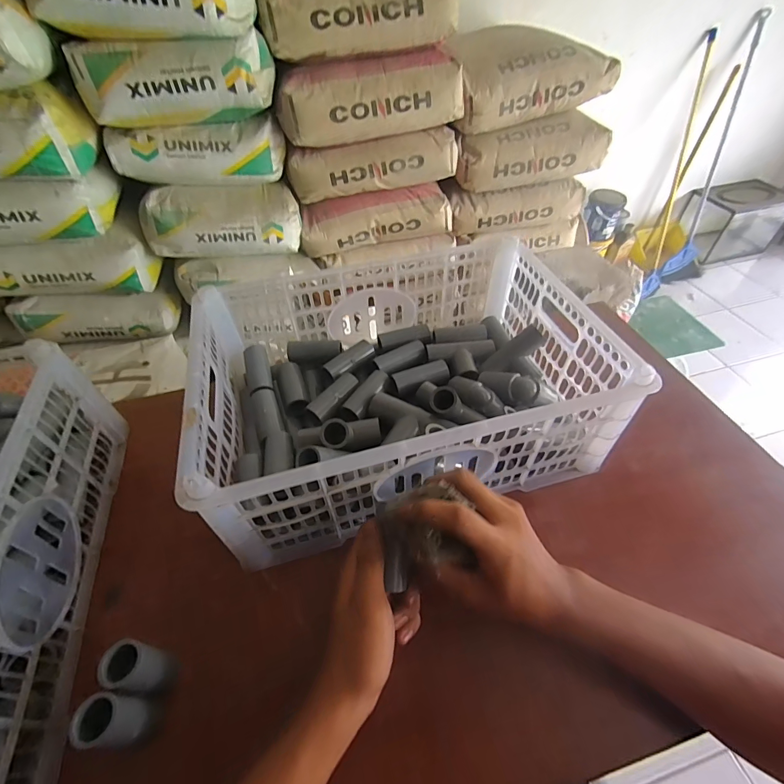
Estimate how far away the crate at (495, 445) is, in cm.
44.6
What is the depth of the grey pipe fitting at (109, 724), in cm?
27.6
